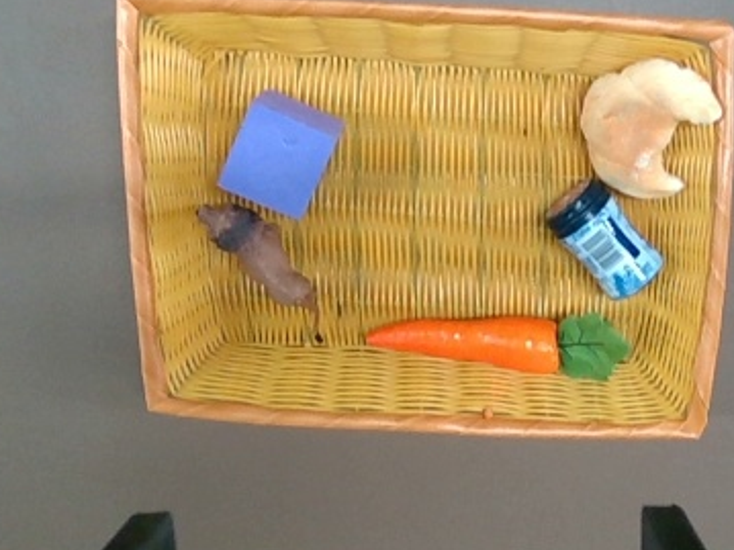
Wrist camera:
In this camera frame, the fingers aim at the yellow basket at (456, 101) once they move up.
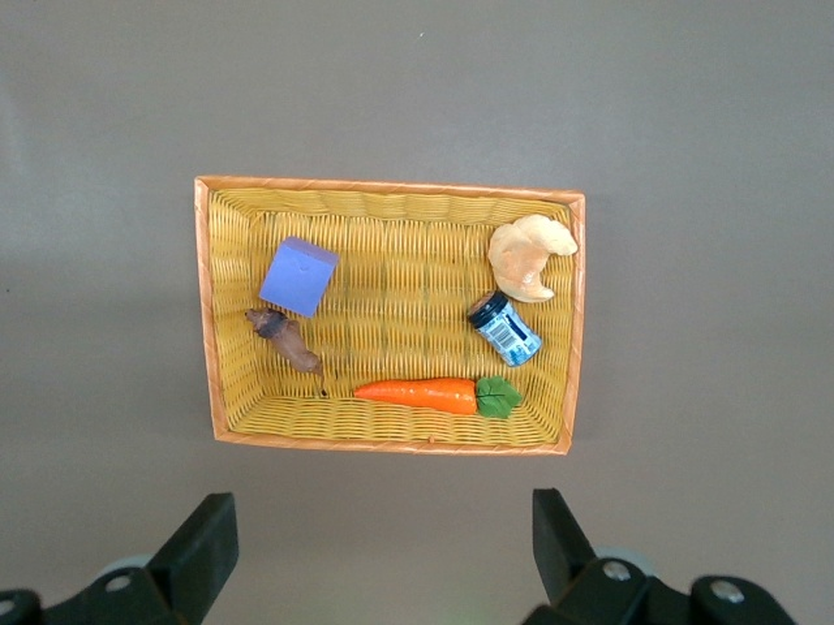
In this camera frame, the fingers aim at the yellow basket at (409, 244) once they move up.
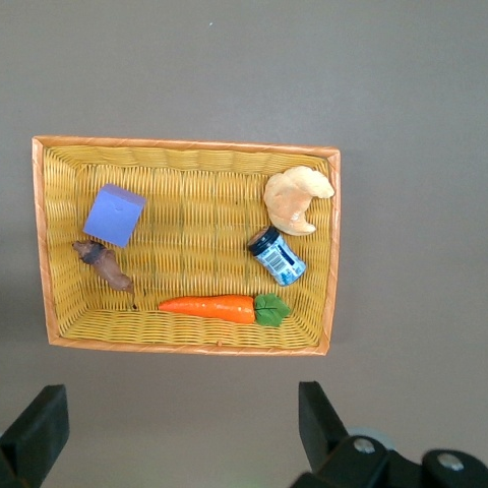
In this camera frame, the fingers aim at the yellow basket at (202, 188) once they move up.
